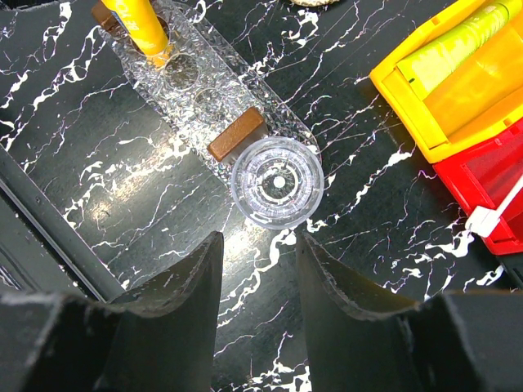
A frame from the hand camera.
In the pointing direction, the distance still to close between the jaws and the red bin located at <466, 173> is 146 mm.
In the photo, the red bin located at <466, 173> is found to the right of the gripper.
